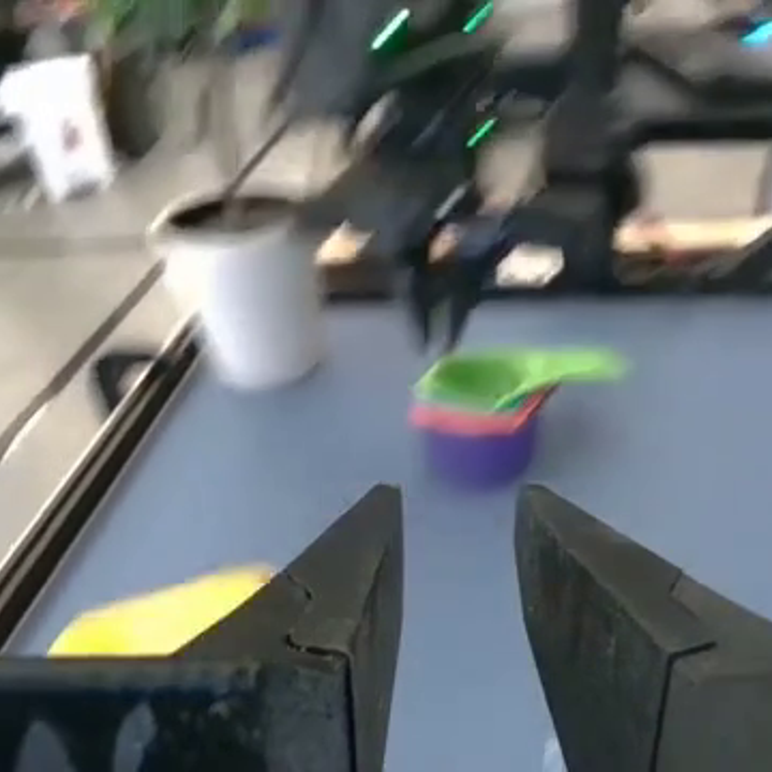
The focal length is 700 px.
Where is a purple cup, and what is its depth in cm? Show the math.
Pixel: (479, 459)
Opposite edges: (429, 463), (534, 445)
Size in pixels = √((534 − 429)² + (463 − 445)²) = 107 px
Real size ≈ 7.1 cm
Distance = focal length × real size ÷ size in pixels = 700 × 7.1 ÷ 107 = 46.4 cm
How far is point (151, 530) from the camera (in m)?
0.461
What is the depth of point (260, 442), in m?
0.524
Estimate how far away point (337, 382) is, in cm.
57.8
